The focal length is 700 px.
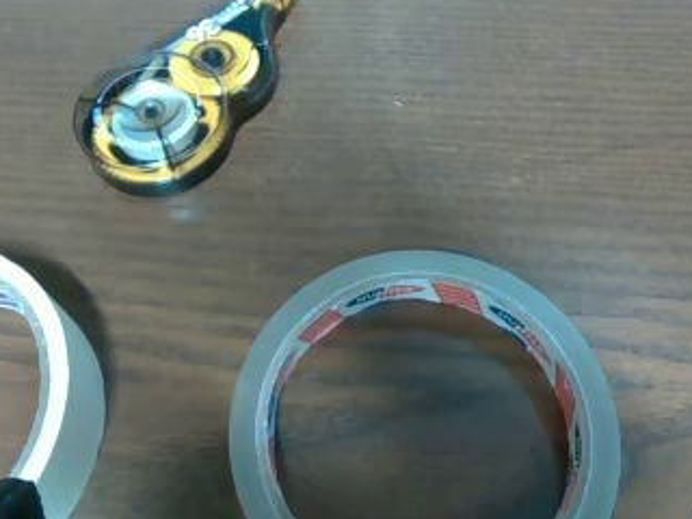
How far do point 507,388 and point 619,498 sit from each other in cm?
3.8

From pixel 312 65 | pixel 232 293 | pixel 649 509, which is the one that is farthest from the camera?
pixel 312 65

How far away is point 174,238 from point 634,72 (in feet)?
0.525

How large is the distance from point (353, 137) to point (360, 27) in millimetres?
49

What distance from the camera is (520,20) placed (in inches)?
9.75

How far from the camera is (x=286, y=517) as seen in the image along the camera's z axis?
0.522ft

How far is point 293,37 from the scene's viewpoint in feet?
0.816

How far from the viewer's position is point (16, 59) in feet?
0.821

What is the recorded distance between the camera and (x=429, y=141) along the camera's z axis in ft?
0.735

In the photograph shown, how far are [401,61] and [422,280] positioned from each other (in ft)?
0.297

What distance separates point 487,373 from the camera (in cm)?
18.6

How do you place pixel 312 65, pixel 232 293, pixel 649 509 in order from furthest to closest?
pixel 312 65 → pixel 232 293 → pixel 649 509

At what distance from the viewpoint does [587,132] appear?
0.223m

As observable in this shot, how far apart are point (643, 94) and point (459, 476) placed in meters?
0.141

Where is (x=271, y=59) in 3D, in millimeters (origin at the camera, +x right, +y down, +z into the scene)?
(-25, -67, 237)

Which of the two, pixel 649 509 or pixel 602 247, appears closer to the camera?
pixel 649 509

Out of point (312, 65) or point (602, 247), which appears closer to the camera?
point (602, 247)

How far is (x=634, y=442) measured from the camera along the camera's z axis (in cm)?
17.5

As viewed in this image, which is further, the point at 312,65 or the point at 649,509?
the point at 312,65

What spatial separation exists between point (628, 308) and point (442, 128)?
0.264 ft

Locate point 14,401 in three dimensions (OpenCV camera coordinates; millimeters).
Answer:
(-89, 38, 189)

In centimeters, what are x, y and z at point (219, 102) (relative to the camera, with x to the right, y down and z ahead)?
(-4.0, -5.0, 22.5)

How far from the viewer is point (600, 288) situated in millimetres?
197
